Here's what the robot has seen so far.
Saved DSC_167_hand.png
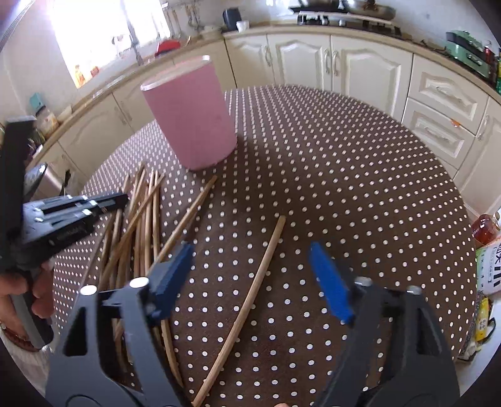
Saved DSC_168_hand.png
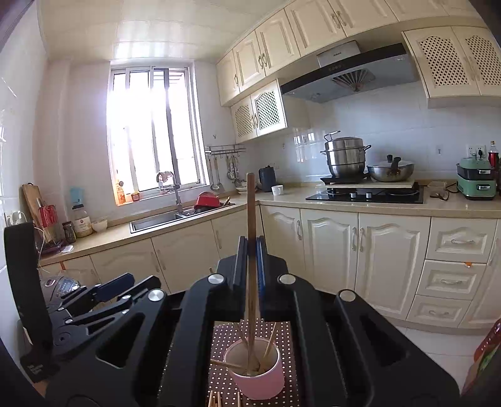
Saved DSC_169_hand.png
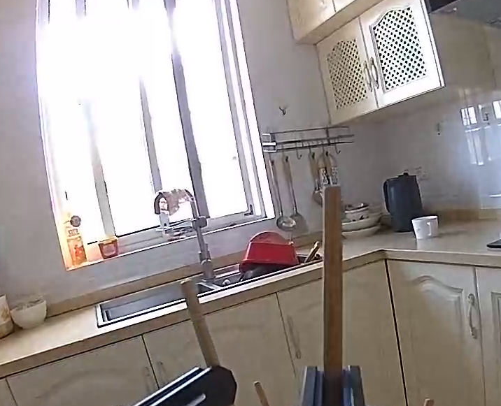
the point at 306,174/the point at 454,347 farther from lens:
the point at 306,174
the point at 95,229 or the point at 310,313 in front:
the point at 310,313
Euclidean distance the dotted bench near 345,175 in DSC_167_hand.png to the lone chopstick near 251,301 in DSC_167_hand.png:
138 mm
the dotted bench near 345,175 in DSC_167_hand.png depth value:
170 mm
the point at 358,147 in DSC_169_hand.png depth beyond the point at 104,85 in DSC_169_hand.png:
313 mm
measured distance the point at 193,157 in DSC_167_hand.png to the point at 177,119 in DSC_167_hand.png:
50 mm
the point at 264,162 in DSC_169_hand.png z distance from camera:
1952 mm
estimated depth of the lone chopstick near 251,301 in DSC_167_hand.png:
116 mm
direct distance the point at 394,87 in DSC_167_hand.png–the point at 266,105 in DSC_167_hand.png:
772 mm
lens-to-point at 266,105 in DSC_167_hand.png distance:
286 mm
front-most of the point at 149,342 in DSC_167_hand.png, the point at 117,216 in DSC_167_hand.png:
the point at 149,342 in DSC_167_hand.png
